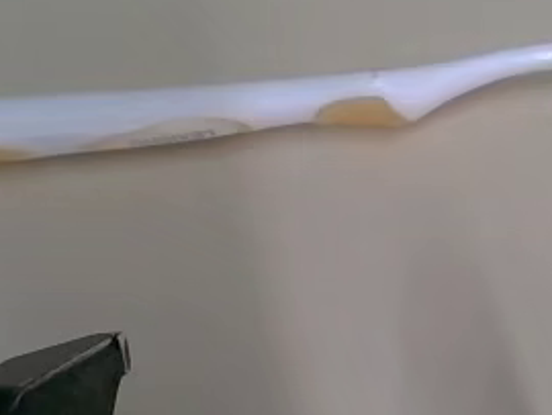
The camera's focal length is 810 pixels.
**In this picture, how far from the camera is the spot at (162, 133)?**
About 17.1 cm.

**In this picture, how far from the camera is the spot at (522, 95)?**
About 17.9 cm.

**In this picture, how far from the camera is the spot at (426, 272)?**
About 16.0 cm.

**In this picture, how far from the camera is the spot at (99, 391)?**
About 9.6 cm.

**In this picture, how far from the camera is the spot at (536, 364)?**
About 14.7 cm.

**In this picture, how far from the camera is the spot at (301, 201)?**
About 17.2 cm.

